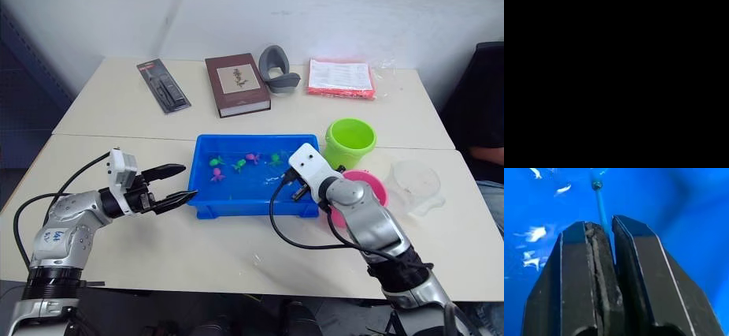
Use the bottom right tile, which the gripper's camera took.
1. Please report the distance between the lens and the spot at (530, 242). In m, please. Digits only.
0.157
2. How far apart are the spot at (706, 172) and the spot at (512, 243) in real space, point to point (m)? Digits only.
0.127
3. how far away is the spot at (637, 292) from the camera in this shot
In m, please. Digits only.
0.064
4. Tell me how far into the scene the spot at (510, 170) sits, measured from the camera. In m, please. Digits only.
0.159
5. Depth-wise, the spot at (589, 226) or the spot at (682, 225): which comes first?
spot at (589, 226)
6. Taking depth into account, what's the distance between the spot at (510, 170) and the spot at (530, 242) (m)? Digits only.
0.041
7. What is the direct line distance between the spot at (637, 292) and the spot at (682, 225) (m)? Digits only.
0.131
